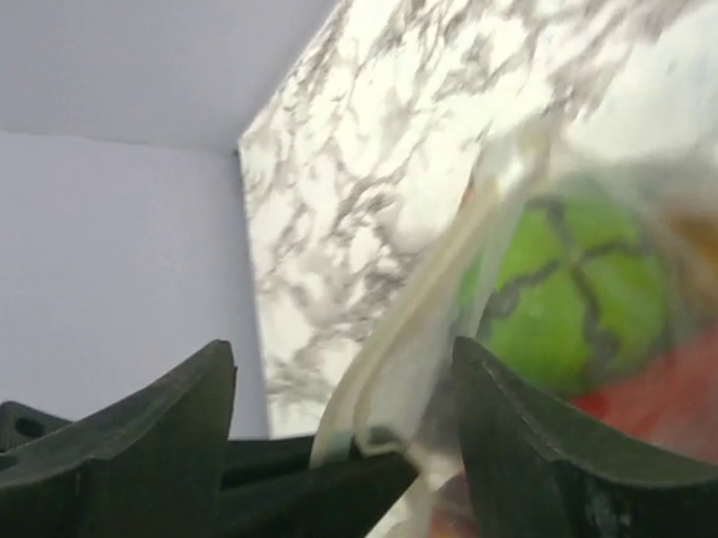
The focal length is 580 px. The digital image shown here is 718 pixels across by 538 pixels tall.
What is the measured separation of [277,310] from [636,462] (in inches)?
26.06

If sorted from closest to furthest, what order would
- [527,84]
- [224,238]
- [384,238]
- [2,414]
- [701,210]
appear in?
[2,414] → [701,210] → [527,84] → [384,238] → [224,238]

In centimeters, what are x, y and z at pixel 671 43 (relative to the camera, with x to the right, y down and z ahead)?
(16.6, -12.0, 30.4)

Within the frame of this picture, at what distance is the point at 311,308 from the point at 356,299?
90 millimetres

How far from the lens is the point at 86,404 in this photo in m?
0.687

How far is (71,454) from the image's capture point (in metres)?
0.079

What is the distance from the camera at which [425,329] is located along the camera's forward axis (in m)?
0.154

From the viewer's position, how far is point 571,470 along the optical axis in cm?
6.6

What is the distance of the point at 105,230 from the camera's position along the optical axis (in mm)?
759

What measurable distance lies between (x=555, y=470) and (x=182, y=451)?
2.67 inches

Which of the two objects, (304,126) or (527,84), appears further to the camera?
(304,126)

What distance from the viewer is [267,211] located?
74.4 cm

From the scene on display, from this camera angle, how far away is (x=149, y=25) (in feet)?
1.968

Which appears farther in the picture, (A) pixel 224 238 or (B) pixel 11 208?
(A) pixel 224 238

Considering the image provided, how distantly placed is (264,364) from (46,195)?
1.150 feet

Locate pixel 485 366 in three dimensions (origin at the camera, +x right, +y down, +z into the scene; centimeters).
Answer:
(2.6, 2.0, 11.8)

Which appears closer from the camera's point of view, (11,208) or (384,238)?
(384,238)

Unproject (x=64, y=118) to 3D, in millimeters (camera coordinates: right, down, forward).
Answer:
(-372, -190, 731)

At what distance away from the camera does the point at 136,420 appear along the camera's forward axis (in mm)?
93

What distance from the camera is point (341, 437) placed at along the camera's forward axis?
17.6cm

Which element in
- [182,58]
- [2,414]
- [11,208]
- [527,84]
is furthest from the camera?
[11,208]

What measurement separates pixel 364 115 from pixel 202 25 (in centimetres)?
21.1
